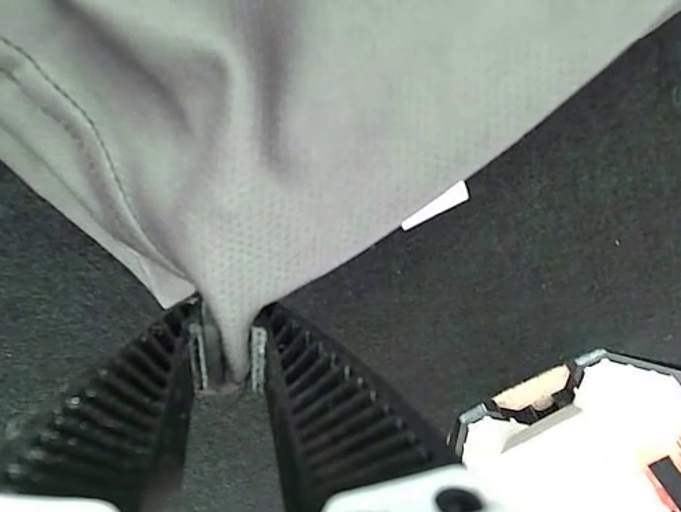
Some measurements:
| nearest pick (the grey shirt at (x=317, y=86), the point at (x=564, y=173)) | grey shirt at (x=317, y=86) |
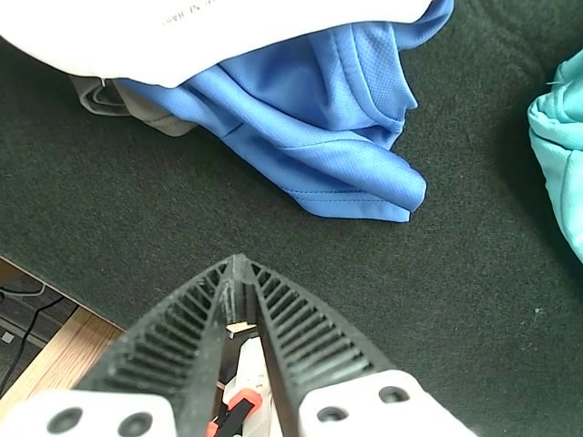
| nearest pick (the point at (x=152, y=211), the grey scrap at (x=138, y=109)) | grey scrap at (x=138, y=109) |
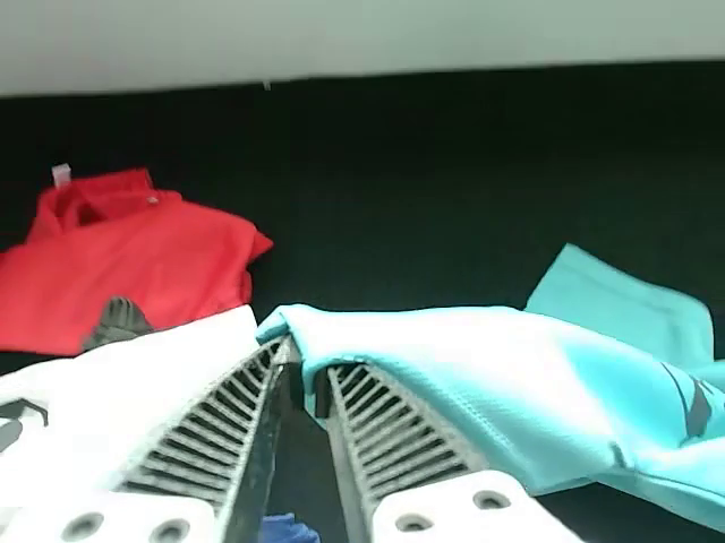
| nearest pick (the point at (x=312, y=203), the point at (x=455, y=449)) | point at (x=455, y=449) |
